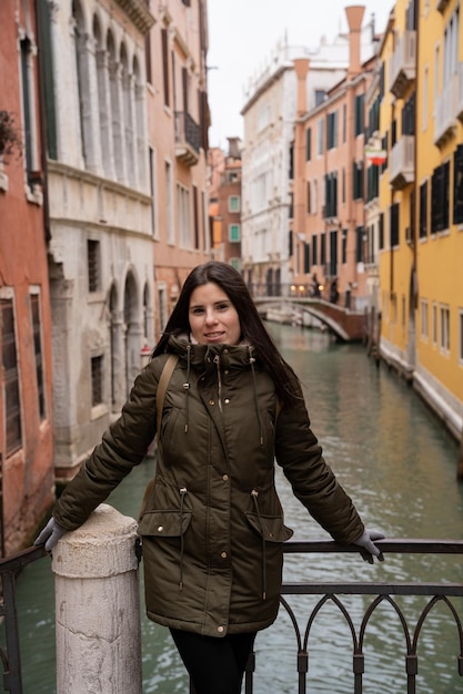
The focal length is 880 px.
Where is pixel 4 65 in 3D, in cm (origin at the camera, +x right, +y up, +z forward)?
(-194, 242, 754)

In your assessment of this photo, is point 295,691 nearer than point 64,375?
Yes

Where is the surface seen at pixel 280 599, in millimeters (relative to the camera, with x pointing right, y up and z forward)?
(141, -726, 2527)

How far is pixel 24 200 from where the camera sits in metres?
8.14

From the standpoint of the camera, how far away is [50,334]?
9430mm

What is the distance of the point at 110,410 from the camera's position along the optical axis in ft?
39.2

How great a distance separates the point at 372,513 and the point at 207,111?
16966mm

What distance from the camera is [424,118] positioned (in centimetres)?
1734

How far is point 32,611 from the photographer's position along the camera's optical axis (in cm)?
675

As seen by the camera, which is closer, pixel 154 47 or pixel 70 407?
pixel 70 407

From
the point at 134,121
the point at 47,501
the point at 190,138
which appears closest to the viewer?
the point at 47,501

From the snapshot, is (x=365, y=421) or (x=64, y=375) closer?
(x=64, y=375)

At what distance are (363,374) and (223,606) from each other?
66.8 feet

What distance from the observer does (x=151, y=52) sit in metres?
15.7

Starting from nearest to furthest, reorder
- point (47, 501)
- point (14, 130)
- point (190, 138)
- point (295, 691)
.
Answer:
point (295, 691), point (14, 130), point (47, 501), point (190, 138)

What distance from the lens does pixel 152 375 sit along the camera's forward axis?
2354mm

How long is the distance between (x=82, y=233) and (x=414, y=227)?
10.1m

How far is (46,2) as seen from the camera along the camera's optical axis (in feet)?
31.1

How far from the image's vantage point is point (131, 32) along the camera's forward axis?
1358 centimetres

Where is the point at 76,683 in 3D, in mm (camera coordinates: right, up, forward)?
(-458, -992, 2588)

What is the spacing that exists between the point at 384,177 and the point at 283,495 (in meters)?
16.3

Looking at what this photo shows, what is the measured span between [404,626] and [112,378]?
10.1m

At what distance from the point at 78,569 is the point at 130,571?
17 centimetres
